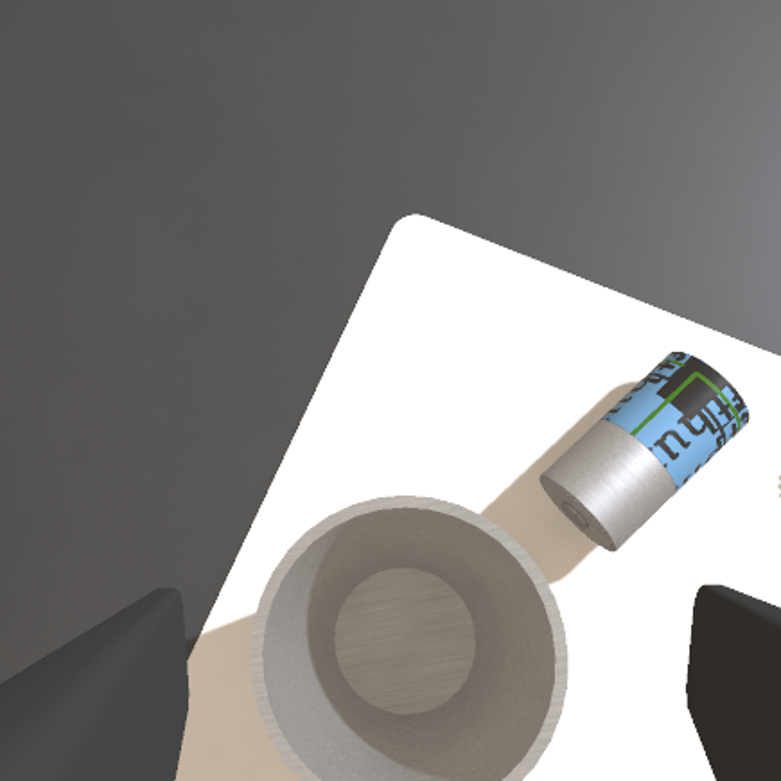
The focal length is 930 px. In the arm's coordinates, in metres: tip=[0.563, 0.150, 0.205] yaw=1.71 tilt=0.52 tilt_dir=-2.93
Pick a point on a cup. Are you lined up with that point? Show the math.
Cup: at (408, 656)
Going straight down, the gripper lands at: (412, 620)
Error right in the picture ≈ -0.002 m
Error up in the picture ≈ -0.012 m
Picture right, in the arm's axes = (cos(yaw), sin(yaw)) = (cos(1.71), sin(1.71)) = (-0.139, 0.990)
Picture up, in the arm's axes = (-sin(yaw), cos(yaw)) = (-0.990, -0.139)
Move = error right × picture right + error up × picture up = -0.002 × (-0.139, 0.990) + (-0.012) × (-0.990, -0.139) = (0.012, 0.000) m
Target = tip + move = (0.563, 0.150) + (0.012, 0.000) = (0.575, 0.150) m
Length of the move = √(0.012² + 0.000²) = 0.012 m
Lined up (within 0.02 m)? 0.012 < 0.02, so yes
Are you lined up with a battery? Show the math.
Battery: at (645, 449)
Going straight down, the gripper lands at: (412, 620)
Error right in the picture ≈ 0.073 m
Error up in the picture ≈ 0.050 m
Picture right, in the arm's axes = (cos(yaw), sin(yaw)) = (cos(1.71), sin(1.71)) = (-0.139, 0.990)
Picture up, in the arm's axes = (-sin(yaw), cos(yaw)) = (-0.990, -0.139)
Move = error right × picture right + error up × picture up = 0.073 × (-0.139, 0.990) + 0.050 × (-0.990, -0.139) = (-0.060, 0.065) m
Target = tip + move = (0.563, 0.150) + (-0.060, 0.065) = (0.503, 0.215) m
Length of the move = √((-0.060)² + 0.065²) = 0.088 m
Lined up (within 0.02 m)? 0.088 ≥ 0.02, so no
